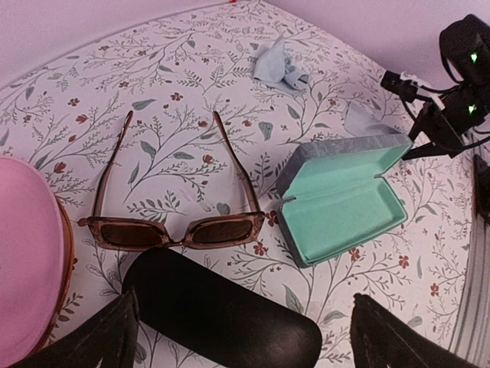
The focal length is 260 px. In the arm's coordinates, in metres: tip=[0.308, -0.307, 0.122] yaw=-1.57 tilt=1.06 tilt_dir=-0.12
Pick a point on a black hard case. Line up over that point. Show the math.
Black hard case: pixel (222, 310)
Spot straight below the gripper: (217, 323)
Error right in the picture ~ 0.003 m
Error up in the picture ~ 0.009 m
Picture right, in the arm's axes = (cos(yaw), sin(yaw)) = (cos(-1.57), sin(-1.57)) = (0.001, -1.000)
Picture up, in the arm's axes = (-sin(yaw), cos(yaw)) = (1.000, 0.001)
Move = error right * picture right + error up * picture up = 0.003 * (0.001, -1.000) + 0.009 * (1.000, 0.001) = (0.009, -0.003) m
Goal = tip + move = (0.308, -0.307) + (0.009, -0.003) = (0.317, -0.310) m
Distance to move = sqrt(0.009**2 + (-0.003)**2) = 0.009 m
Lined up before the move (within 0.02 m)? 0.009 < 0.02, so yes
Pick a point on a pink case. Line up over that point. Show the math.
Pink case: pixel (27, 253)
Spot straight below the gripper: (217, 323)
Error right in the picture ~ -0.168 m
Error up in the picture ~ 0.032 m
Picture right, in the arm's axes = (cos(yaw), sin(yaw)) = (cos(-1.57), sin(-1.57)) = (0.001, -1.000)
Picture up, in the arm's axes = (-sin(yaw), cos(yaw)) = (1.000, 0.001)
Move = error right * picture right + error up * picture up = -0.168 * (0.001, -1.000) + 0.032 * (1.000, 0.001) = (0.032, 0.168) m
Goal = tip + move = (0.308, -0.307) + (0.032, 0.168) = (0.340, -0.139) m
Distance to move = sqrt(0.032**2 + 0.168**2) = 0.171 m
Lined up before the move (within 0.02 m)? 0.171 >= 0.02, so no
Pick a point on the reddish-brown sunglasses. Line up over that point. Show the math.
Reddish-brown sunglasses: pixel (220, 231)
Spot straight below the gripper: (217, 323)
Error right in the picture ~ 0.001 m
Error up in the picture ~ 0.075 m
Picture right, in the arm's axes = (cos(yaw), sin(yaw)) = (cos(-1.57), sin(-1.57)) = (0.001, -1.000)
Picture up, in the arm's axes = (-sin(yaw), cos(yaw)) = (1.000, 0.001)
Move = error right * picture right + error up * picture up = 0.001 * (0.001, -1.000) + 0.075 * (1.000, 0.001) = (0.075, -0.001) m
Goal = tip + move = (0.308, -0.307) + (0.075, -0.001) = (0.383, -0.308) m
Distance to move = sqrt(0.075**2 + (-0.001)**2) = 0.075 m
Lined up before the move (within 0.02 m)? 0.075 >= 0.02, so no
